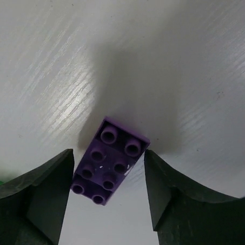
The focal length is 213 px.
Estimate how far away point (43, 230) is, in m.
0.090
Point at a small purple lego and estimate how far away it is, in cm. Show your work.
Position in the image: (109, 162)
Endpoints: (89, 198), (127, 130)
Span in the image = √((127 - 89)² + (198 - 130)²) = 78 px
Physical span ≈ 5.4 cm
Depth = focal length · physical span / span in the image = 213 · 5.4 / 78 = 14.7 cm
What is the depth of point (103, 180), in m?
0.137
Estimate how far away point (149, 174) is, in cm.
12.6
